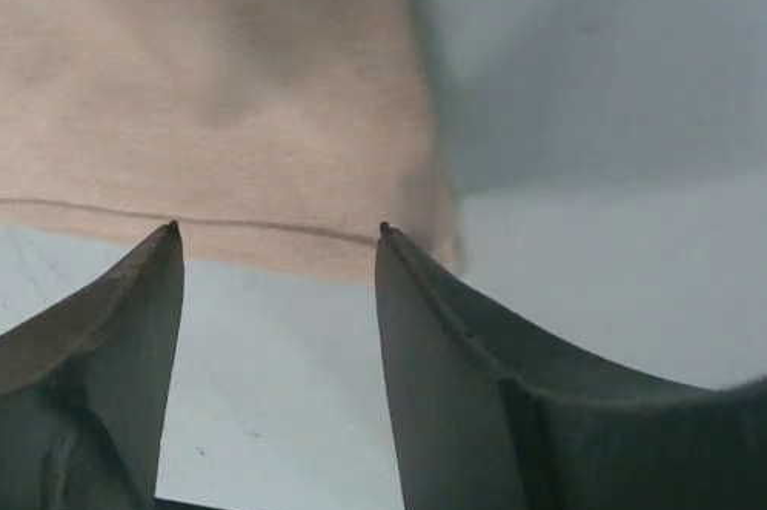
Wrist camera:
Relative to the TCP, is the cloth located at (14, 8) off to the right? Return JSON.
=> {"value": false}
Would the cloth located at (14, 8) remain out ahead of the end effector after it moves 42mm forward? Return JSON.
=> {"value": true}
